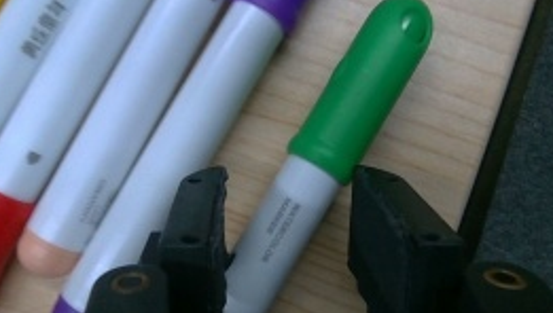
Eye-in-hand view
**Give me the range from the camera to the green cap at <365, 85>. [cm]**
Depth: 10.6 centimeters.

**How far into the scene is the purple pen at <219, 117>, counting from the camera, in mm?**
Roughly 109 millimeters from the viewpoint.

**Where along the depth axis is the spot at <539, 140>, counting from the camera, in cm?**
Close to 79.0 centimeters.

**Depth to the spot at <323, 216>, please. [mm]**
I'd estimate 112 millimeters.

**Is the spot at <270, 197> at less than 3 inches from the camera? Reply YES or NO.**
NO

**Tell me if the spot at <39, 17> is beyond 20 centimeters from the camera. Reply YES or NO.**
NO

